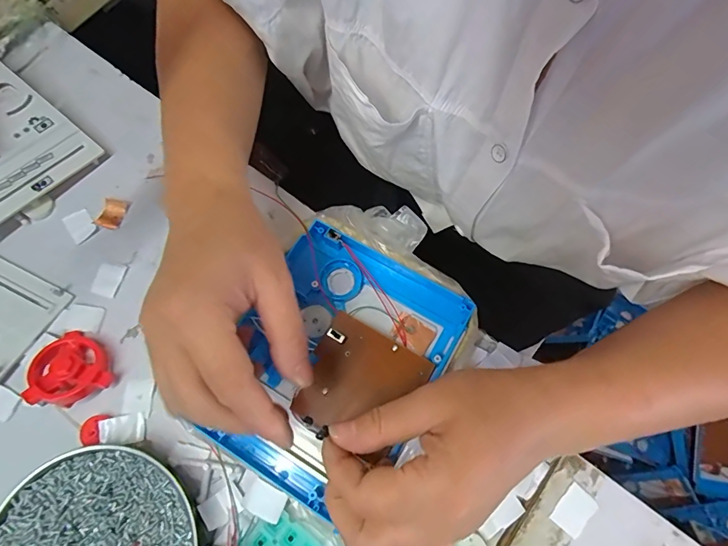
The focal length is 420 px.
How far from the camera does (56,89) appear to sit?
402 mm

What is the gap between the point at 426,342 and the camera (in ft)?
0.97

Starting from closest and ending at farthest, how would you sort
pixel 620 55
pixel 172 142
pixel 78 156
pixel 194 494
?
pixel 620 55 < pixel 172 142 < pixel 194 494 < pixel 78 156

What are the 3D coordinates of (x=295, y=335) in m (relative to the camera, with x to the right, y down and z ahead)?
(-0.035, 0.032, 0.217)

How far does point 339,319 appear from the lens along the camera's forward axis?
0.29m

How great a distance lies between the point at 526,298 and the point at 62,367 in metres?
0.40

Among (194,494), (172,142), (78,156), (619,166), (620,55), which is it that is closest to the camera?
(620,55)

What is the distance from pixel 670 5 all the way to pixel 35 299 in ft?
1.43

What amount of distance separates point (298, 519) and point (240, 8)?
344 mm

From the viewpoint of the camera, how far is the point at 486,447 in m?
0.20

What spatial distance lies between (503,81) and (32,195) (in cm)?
37.4

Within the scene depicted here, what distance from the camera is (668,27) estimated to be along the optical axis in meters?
0.17

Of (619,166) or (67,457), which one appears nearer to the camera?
(619,166)

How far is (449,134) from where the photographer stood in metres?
0.27

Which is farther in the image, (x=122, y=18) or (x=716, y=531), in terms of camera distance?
(x=716, y=531)

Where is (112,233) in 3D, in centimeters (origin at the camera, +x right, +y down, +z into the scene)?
(-21.1, -3.3, 35.3)

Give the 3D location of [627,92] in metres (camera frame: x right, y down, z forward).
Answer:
(0.124, -0.085, 0.199)

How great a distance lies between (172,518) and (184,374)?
0.15 metres

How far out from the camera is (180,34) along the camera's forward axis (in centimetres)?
28.0

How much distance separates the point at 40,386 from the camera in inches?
11.79

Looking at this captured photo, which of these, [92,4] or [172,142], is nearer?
[172,142]

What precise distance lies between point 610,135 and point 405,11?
12.6 centimetres

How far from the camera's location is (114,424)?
30.5 cm
